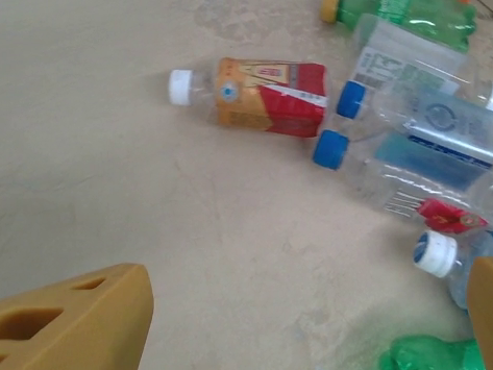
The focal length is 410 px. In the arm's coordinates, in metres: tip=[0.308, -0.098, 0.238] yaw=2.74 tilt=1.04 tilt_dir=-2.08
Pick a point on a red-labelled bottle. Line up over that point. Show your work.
Red-labelled bottle: pixel (255, 95)
Spot straight below the gripper: (249, 351)
Offset right in the picture ≈ -0.011 m
Offset up in the picture ≈ 0.177 m
Picture right, in the arm's axes = (cos(yaw), sin(yaw)) = (cos(2.74), sin(2.74)) = (-0.920, 0.391)
Picture up, in the arm's axes = (-sin(yaw), cos(yaw)) = (-0.391, -0.920)
Move = offset right × picture right + offset up × picture up = -0.011 × (-0.920, 0.391) + 0.177 × (-0.391, -0.920) = (-0.059, -0.167) m
New position = tip + move = (0.308, -0.098) + (-0.059, -0.167) = (0.249, -0.265) m
Distance to move = √((-0.059)² + (-0.167)²) = 0.177 m
Lined up already (within 0.02 m)? 0.177 ≥ 0.02, so no
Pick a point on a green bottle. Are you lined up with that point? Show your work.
Green bottle: pixel (411, 11)
Spot straight below the gripper: (249, 351)
Offset right in the picture ≈ 0.137 m
Offset up in the picture ≈ 0.299 m
Picture right, in the arm's axes = (cos(yaw), sin(yaw)) = (cos(2.74), sin(2.74)) = (-0.920, 0.391)
Picture up, in the arm's axes = (-sin(yaw), cos(yaw)) = (-0.391, -0.920)
Move = offset right × picture right + offset up × picture up = 0.137 × (-0.920, 0.391) + 0.299 × (-0.391, -0.920) = (-0.243, -0.222) m
New position = tip + move = (0.308, -0.098) + (-0.243, -0.222) = (0.065, -0.320) m
Distance to move = √((-0.243)² + (-0.222)²) = 0.329 m
Lined up (within 0.02 m)? 0.329 ≥ 0.02, so no
